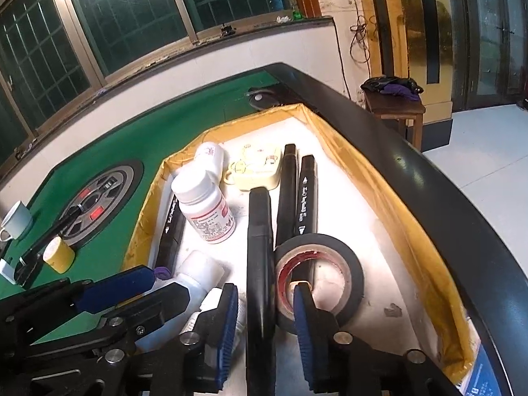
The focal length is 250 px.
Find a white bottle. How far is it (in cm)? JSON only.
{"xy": [202, 203], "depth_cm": 18.6}
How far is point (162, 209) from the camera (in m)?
0.248
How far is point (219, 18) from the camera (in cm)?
105.2
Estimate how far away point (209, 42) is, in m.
1.006
